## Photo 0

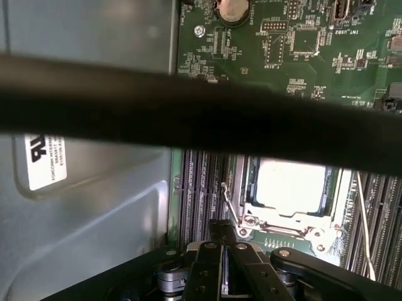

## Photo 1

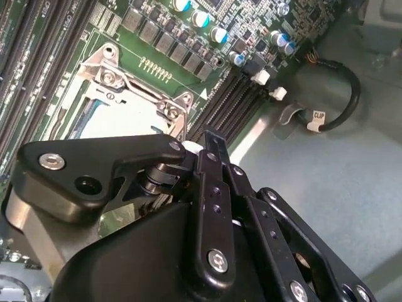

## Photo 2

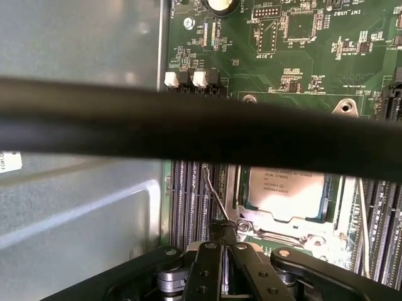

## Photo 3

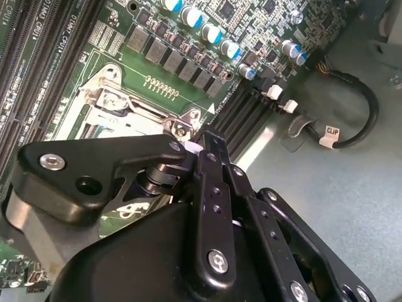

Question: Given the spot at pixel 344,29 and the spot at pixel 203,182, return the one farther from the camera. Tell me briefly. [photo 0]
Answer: Probably the spot at pixel 203,182.

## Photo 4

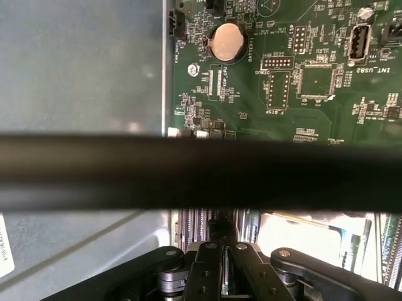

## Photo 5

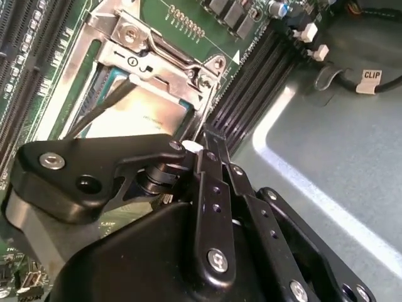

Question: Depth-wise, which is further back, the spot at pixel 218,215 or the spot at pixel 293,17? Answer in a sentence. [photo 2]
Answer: The spot at pixel 218,215 is farther.

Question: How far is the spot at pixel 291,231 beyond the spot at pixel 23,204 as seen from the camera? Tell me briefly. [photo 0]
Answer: Approximately 9.2 centimetres.

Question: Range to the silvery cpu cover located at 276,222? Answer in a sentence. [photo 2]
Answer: The camera is 15.6 centimetres from the silvery cpu cover located at 276,222.

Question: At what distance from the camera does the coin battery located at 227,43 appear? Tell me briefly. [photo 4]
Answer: About 13.7 centimetres from the camera.

